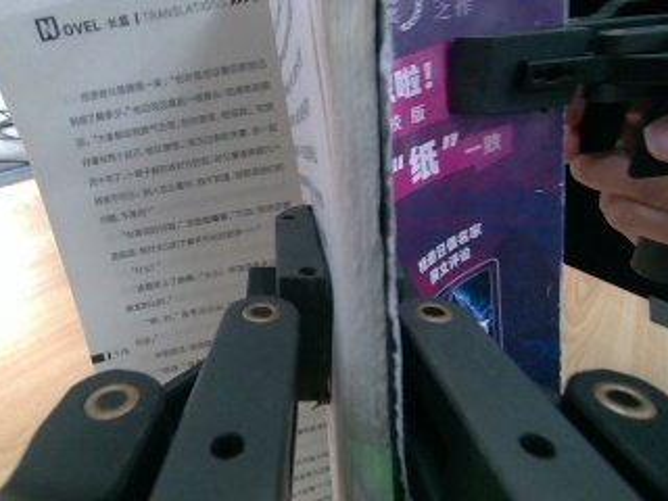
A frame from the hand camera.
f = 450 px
the surface at (x=412, y=170) camera distance: 15.2 centimeters.
the magazine at (x=476, y=209) distance from viewpoint: 16.6 centimeters.
the surface at (x=155, y=40)–the magazine at (x=476, y=209) distance: 12.1 centimeters.
estimated depth of the surface at (x=474, y=216): 16.7 centimeters.
the surface at (x=412, y=170) ↔ the surface at (x=476, y=130) distance: 2.7 centimeters.
distance camera to the surface at (x=483, y=289): 17.7 centimeters.
the surface at (x=387, y=468) distance to camera: 7.1 centimeters.
3D dist the surface at (x=374, y=57) to the surface at (x=387, y=468): 6.0 centimeters.
